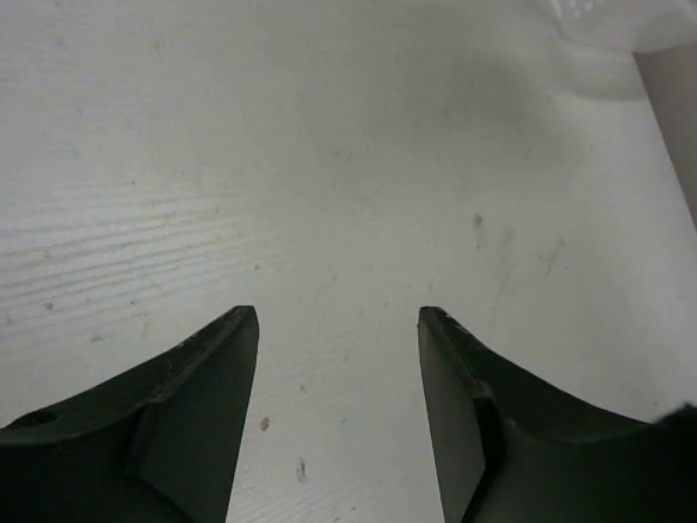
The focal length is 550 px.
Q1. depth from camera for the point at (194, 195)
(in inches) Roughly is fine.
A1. The camera is 9in from the point at (194, 195).

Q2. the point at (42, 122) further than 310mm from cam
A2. Nope.

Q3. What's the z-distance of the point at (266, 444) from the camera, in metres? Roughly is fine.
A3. Around 0.23m.

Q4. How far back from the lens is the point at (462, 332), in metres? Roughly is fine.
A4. Roughly 0.12m.

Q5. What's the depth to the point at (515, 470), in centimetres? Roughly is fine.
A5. Depth: 6cm.

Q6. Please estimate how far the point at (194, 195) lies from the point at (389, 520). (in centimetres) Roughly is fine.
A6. Roughly 18cm.

